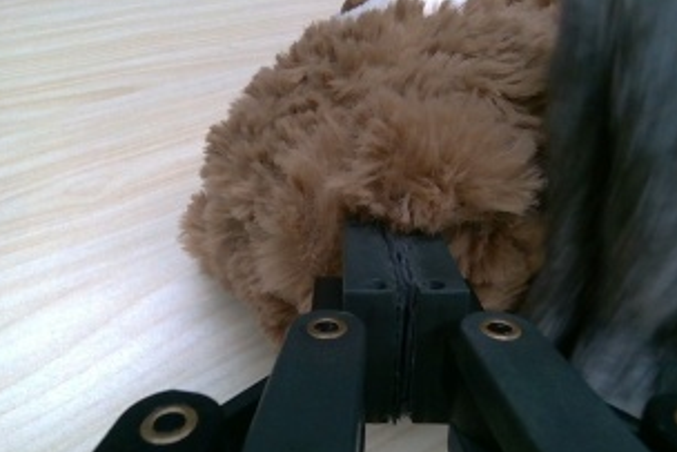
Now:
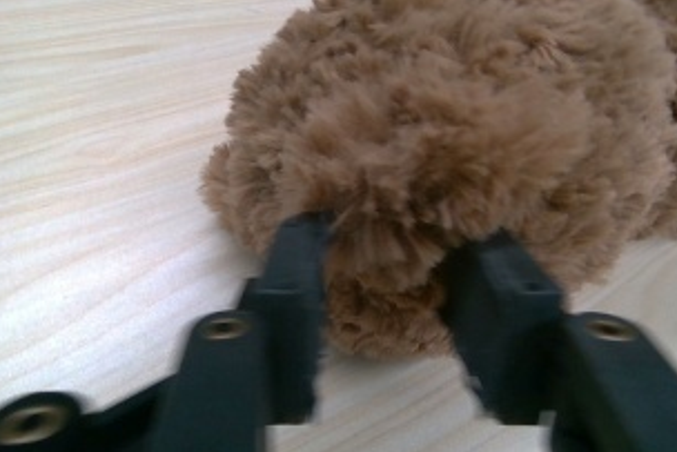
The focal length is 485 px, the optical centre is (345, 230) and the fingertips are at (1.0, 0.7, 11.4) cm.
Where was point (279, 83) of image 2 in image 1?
[248, 138]
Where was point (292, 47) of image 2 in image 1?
[259, 104]
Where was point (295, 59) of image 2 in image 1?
[261, 115]
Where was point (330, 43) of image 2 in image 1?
[293, 99]
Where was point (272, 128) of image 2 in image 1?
[244, 181]
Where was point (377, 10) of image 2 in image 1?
[335, 67]
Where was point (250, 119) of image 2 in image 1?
[223, 172]
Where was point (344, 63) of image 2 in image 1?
[306, 119]
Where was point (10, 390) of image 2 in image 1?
out of view
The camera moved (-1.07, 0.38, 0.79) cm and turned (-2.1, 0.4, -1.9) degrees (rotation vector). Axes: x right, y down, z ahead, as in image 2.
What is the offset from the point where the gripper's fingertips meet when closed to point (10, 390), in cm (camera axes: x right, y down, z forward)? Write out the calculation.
Same point in image 1: out of view, so can't triangulate
Depth ≈ 15.6 cm
Right of the camera = (x - centre x) · depth / focal length = (10 - 345) · 15.6 / 485 = -10.8 cm
Down from the camera = (y - centre y) · depth / focal length = (390 - 230) · 15.6 / 485 = 5.1 cm
Offset = (right, down, depth) - fingertips = (-10.8, 5.1, 15.6) - (1.0, 0.7, 11.4) = (-11.8, 4.4, 4.2) cm
Would the fingertips close on that exact spot? no
